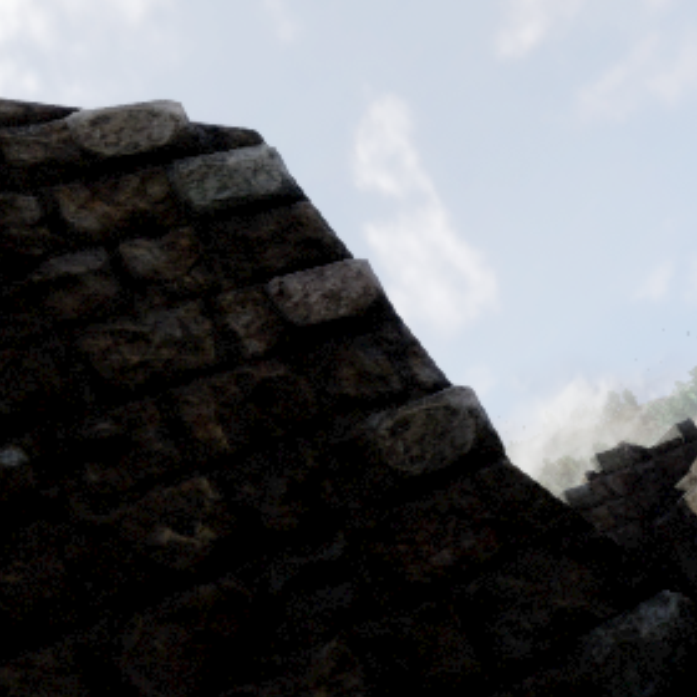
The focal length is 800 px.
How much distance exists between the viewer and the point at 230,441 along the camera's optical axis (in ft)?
12.4

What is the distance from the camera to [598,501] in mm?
10772

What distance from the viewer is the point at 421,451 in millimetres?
3821

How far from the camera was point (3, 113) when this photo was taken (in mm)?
4886

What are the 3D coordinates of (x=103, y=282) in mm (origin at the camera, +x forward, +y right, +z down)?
(4267, -1177, -291)

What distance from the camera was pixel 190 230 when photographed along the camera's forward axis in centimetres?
453

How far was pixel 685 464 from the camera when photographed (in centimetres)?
1135

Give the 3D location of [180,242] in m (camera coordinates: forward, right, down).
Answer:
(4.48, -0.84, -0.52)

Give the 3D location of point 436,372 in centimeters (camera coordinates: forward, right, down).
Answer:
(414, 48, 15)

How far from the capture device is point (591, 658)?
3271 millimetres

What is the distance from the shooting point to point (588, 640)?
130 inches

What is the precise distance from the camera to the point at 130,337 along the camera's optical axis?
13.4 ft
